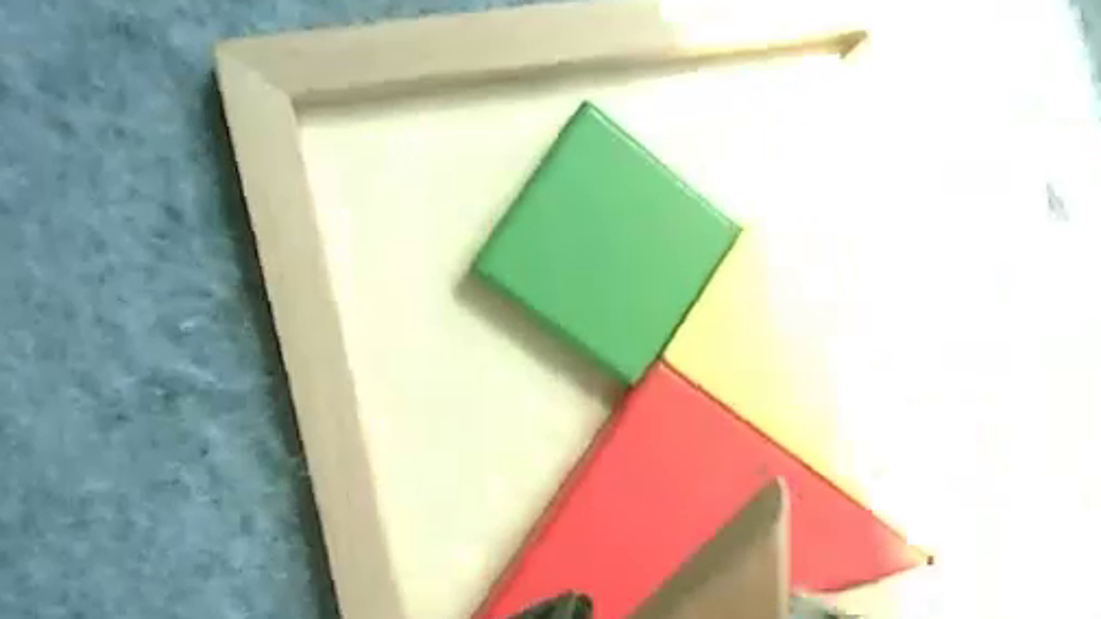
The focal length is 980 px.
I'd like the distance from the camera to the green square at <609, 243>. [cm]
Estimated at 17 centimetres.
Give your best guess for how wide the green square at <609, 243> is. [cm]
About 4 centimetres across.
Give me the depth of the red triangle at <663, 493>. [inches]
The depth is 7 inches.
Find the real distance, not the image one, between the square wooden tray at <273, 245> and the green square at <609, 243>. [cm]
Roughly 6 centimetres.
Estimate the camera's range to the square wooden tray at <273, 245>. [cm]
I'd say 16 centimetres.
